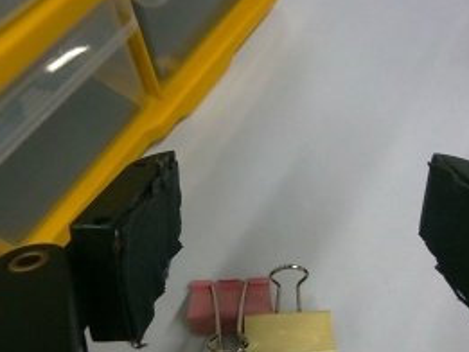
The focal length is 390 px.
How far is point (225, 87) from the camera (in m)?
0.271
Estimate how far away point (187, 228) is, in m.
0.226
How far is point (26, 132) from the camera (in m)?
0.145
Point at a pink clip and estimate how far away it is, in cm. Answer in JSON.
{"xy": [200, 315], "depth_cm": 18.6}
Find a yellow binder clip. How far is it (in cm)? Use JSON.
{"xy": [288, 334], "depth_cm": 18.0}
